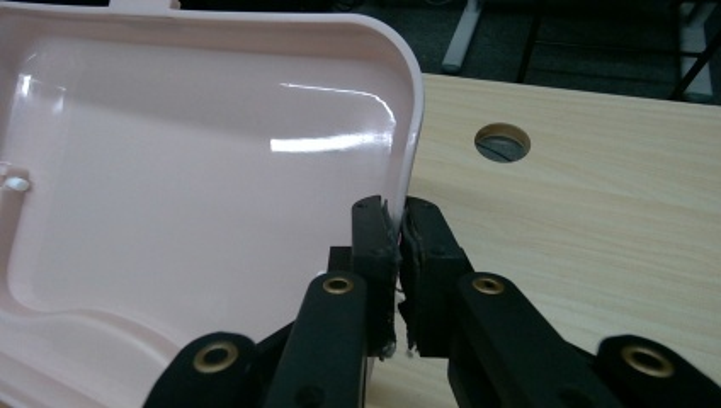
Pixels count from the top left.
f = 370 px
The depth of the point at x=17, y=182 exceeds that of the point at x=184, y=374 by six inches.
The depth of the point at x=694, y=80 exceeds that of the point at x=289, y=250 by thirty-eight inches.
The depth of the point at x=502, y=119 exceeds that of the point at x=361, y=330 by twelve inches.
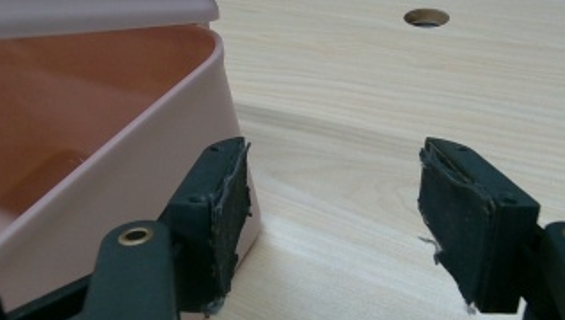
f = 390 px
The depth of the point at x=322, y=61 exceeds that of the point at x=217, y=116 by nine inches.
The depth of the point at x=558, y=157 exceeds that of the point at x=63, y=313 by seven inches.
